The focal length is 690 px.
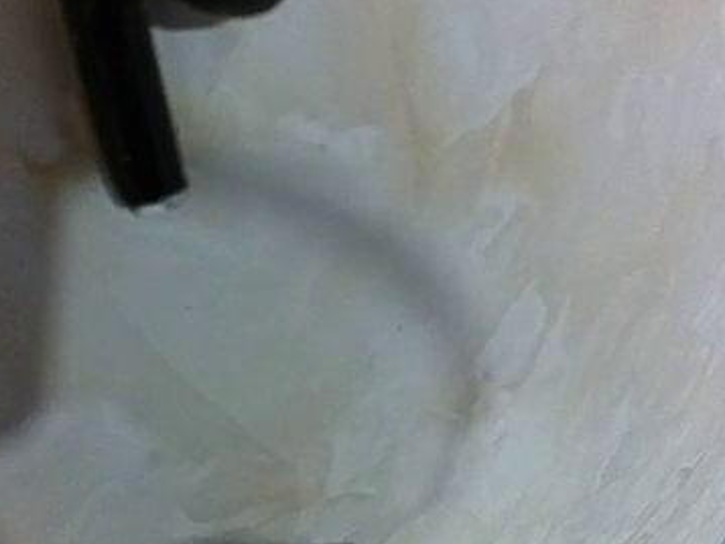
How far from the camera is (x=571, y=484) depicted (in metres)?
0.150

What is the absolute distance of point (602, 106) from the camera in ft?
0.328

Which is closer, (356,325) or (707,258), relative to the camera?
(356,325)

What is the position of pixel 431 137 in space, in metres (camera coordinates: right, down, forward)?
(0.008, -0.016, 0.080)

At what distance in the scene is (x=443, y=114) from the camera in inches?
3.14

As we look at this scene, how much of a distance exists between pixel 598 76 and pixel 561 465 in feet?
0.273

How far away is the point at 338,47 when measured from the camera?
67 millimetres

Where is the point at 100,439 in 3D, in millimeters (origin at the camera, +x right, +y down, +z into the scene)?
(-27, 17, 67)

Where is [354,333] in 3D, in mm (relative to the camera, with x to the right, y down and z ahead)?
(-1, 8, 85)

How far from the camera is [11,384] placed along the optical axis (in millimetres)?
58

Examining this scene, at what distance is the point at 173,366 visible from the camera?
0.069 m

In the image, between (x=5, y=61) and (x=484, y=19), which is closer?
(x=5, y=61)

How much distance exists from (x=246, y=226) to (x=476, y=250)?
0.120 feet

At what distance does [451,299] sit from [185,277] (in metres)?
0.040

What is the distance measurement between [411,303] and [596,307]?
50mm

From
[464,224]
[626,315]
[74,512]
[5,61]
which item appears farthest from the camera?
[626,315]

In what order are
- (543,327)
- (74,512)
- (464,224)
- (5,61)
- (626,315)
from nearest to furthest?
(5,61) < (74,512) < (464,224) < (543,327) < (626,315)

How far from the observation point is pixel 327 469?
0.092 metres

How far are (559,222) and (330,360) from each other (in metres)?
0.044

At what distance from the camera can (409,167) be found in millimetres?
80

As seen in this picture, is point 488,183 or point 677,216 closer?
point 488,183

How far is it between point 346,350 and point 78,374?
34 mm

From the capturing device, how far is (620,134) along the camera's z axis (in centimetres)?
10.6
